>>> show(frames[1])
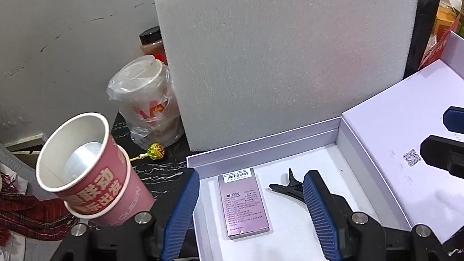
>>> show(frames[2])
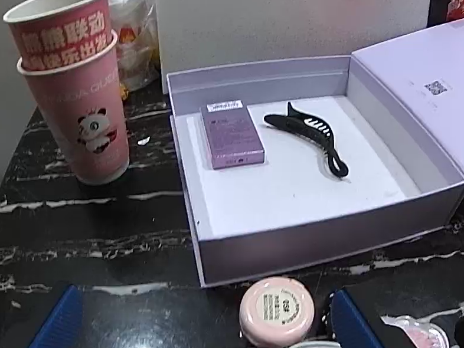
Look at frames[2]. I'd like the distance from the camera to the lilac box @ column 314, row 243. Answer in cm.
24.4 cm, roughly.
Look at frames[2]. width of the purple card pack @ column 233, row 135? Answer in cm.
About 5.1 cm, judging by the image.
